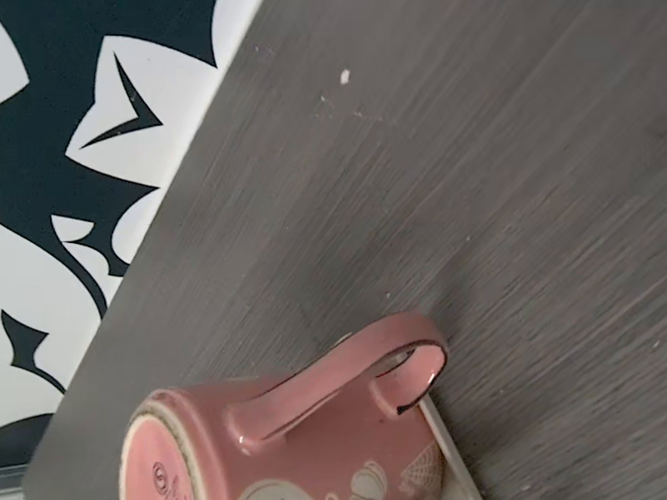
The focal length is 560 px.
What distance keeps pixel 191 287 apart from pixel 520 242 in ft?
0.932

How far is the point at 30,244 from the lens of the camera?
0.529 metres

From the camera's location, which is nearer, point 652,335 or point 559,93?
point 652,335

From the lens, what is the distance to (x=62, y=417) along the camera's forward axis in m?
0.649

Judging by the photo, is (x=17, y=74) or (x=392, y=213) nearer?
(x=392, y=213)

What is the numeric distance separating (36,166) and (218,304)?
0.194 meters

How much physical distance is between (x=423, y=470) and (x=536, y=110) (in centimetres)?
15.2

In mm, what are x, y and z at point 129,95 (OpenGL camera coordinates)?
(-158, 109, -462)

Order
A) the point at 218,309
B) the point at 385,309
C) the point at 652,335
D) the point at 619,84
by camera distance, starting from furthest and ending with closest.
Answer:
the point at 218,309, the point at 385,309, the point at 619,84, the point at 652,335

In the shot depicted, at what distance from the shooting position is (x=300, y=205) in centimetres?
35.4

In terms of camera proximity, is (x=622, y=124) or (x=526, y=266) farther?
(x=526, y=266)

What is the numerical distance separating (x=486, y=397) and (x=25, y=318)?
52.4 centimetres

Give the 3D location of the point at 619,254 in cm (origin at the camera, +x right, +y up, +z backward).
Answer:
(10.7, -0.3, -20.7)

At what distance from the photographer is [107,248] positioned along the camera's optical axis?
0.563 m

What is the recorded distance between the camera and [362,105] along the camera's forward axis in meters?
0.320

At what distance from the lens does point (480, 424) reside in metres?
0.242

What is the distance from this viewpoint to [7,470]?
788mm

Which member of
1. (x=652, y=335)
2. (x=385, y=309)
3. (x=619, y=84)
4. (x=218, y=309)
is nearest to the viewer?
(x=652, y=335)

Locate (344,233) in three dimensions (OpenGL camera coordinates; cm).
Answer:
(0.6, 0.7, -32.1)

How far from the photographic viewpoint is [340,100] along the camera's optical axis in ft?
1.095

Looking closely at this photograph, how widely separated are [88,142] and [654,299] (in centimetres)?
43.2

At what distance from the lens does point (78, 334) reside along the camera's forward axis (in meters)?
0.639

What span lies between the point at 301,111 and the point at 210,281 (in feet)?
0.464
